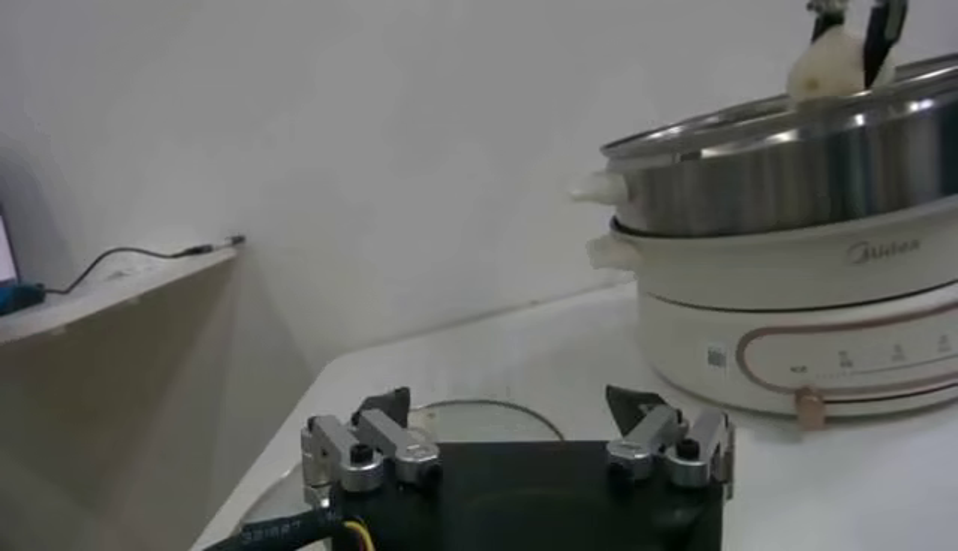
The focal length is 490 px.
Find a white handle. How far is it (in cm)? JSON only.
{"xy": [600, 187], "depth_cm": 41.2}
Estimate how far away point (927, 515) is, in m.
0.265
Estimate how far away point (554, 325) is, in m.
0.661
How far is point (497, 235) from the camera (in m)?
0.748
